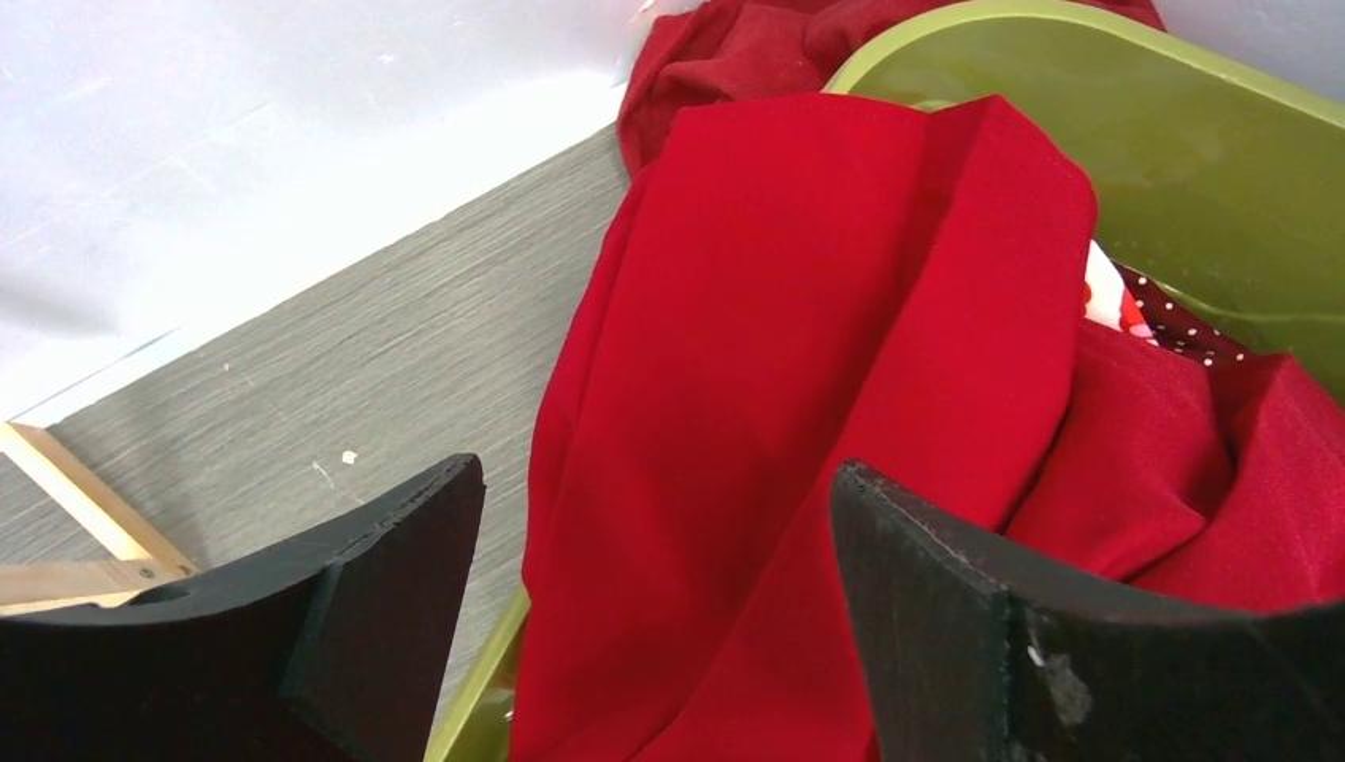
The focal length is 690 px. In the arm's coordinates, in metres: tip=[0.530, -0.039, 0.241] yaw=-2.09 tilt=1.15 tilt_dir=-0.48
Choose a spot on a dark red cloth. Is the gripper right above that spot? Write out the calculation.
Dark red cloth: at (792, 342)
Where the gripper would land: (661, 488)
Gap right in the image: about 0.035 m
Gap up in the image: about 0.040 m
Image right, in the arm's axes = (cos(yaw), sin(yaw)) = (cos(-2.09), sin(-2.09)) = (-0.496, -0.868)
Image up, in the arm's axes = (-sin(yaw), cos(yaw)) = (0.868, -0.496)
Move = gap right * image right + gap up * image up = 0.035 * (-0.496, -0.868) + 0.040 * (0.868, -0.496) = (0.017, -0.050) m
Goal = tip + move = (0.530, -0.039) + (0.017, -0.050) = (0.547, -0.089) m
Distance to move = sqrt(0.017^2 + (-0.050)^2) = 0.053 m
Lined up (within 0.02 m)? 0.053 >= 0.02, so no
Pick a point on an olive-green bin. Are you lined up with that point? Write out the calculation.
Olive-green bin: at (1207, 146)
Where the gripper would land: (661, 488)
Gap right in the image: about 0.192 m
Gap up in the image: about 0.126 m
Image right, in the arm's axes = (cos(yaw), sin(yaw)) = (cos(-2.09), sin(-2.09)) = (-0.496, -0.868)
Image up, in the arm's axes = (-sin(yaw), cos(yaw)) = (0.868, -0.496)
Move = gap right * image right + gap up * image up = 0.192 * (-0.496, -0.868) + 0.126 * (0.868, -0.496) = (0.014, -0.229) m
Goal = tip + move = (0.530, -0.039) + (0.014, -0.229) = (0.544, -0.268) m
Distance to move = sqrt(0.014^2 + (-0.229)^2) = 0.229 m
Lined up (within 0.02 m)? 0.229 >= 0.02, so no
